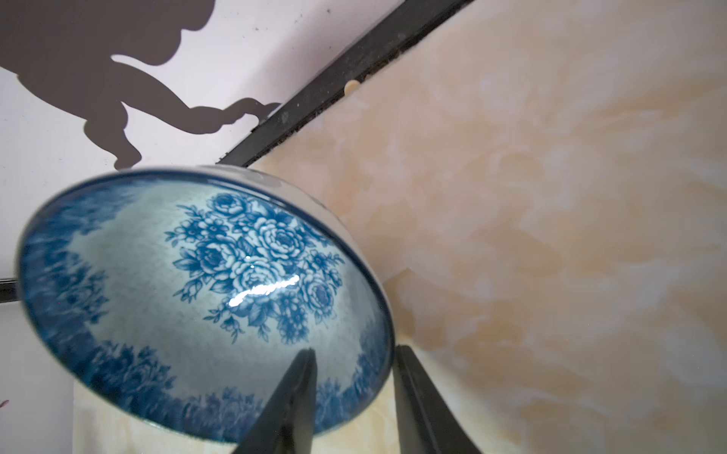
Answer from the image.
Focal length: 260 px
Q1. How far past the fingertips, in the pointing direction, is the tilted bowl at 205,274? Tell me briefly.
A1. About 2.8 centimeters along the axis.

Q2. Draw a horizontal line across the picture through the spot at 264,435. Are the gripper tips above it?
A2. Yes.

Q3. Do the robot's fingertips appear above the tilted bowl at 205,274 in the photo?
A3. No.

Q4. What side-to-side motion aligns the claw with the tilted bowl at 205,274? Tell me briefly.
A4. It comes to 6.8 centimeters to the left.

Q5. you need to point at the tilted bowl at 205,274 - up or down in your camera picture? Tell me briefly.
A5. Needs to go up.

